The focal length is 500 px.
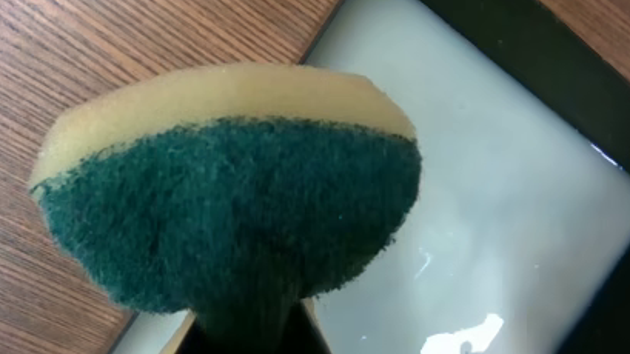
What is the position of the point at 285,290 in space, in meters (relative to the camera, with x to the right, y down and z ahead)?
(-0.004, 0.016, 0.073)

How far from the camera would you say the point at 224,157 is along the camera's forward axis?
6.4 centimetres

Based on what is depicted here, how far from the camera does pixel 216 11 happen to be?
0.562ft

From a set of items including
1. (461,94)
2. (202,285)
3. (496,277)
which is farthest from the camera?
(496,277)

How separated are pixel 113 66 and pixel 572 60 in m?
0.15

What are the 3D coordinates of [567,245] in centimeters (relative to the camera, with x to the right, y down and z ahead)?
(10.7, 2.9, 23.0)

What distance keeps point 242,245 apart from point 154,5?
0.13 metres

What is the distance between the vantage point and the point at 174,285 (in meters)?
0.07

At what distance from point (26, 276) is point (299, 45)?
0.426 ft

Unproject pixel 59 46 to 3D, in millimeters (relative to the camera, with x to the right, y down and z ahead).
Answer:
(-87, -44, 159)

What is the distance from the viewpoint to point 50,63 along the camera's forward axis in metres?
0.16

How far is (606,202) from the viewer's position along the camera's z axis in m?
0.23

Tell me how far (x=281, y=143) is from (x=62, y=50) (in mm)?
130

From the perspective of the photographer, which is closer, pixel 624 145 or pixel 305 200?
pixel 305 200

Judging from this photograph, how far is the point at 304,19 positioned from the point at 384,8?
3.0 centimetres

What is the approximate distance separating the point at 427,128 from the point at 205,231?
0.15 m

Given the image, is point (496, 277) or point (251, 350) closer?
point (251, 350)

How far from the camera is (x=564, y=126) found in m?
0.22

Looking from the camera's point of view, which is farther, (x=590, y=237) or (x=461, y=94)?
(x=590, y=237)

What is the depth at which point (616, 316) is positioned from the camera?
227mm

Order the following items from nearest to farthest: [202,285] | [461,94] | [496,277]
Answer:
1. [202,285]
2. [461,94]
3. [496,277]

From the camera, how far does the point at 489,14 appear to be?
173 mm

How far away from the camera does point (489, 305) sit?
225 millimetres
